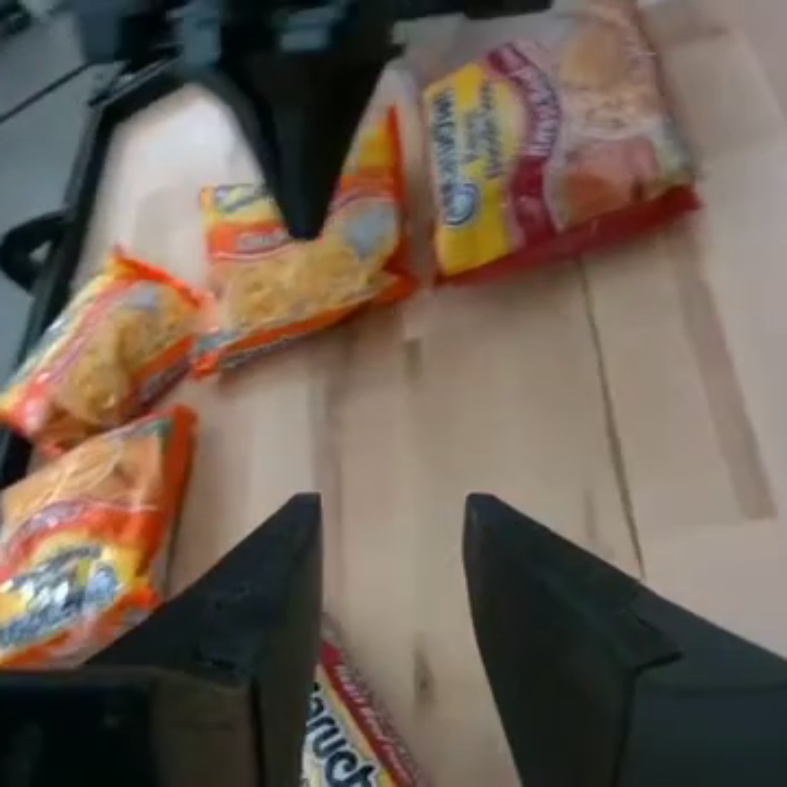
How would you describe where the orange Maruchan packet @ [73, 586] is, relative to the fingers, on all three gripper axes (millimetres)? 132 mm left, then 142 mm down, then 187 mm forward
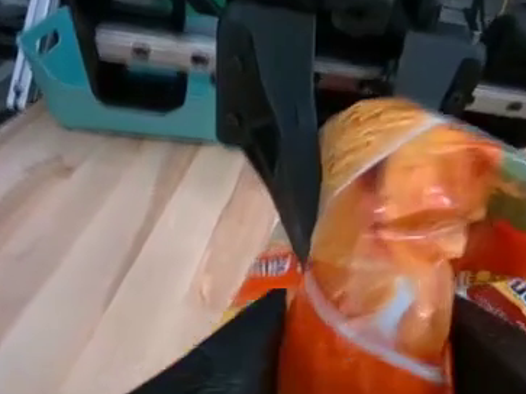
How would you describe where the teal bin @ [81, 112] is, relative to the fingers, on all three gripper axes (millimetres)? 232 mm left, then 10 mm up, then 349 mm forward
